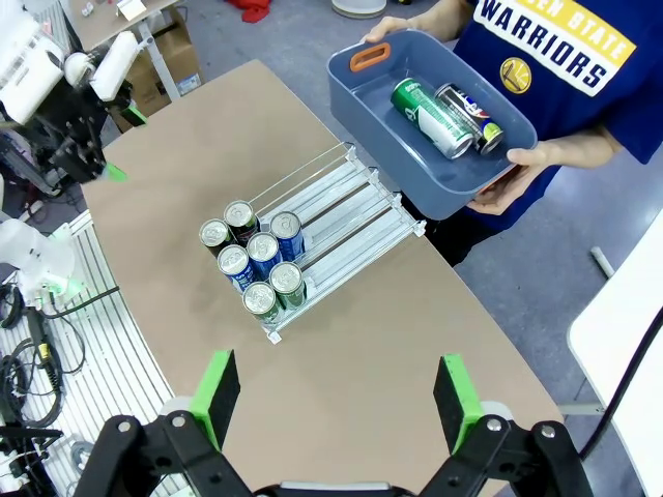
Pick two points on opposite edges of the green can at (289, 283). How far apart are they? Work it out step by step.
Actual size ~ 4.7 cm
Opposite edges: (275, 291), (302, 278)
Size in pixels = sqrt((302 - 275)**2 + (291 - 278)**2) = 30 px
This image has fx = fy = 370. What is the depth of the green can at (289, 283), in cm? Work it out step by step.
Depth = focal length * actual size / size in pixels = 370 * 4.7 / 30 = 58.0 cm
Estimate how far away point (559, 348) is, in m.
1.556
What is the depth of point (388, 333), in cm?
68.9
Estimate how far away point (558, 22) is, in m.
0.384
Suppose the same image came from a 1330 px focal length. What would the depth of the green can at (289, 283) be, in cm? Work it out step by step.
Depth = focal length * actual size / size in pixels = 1330 * 4.7 / 30 = 208.4 cm
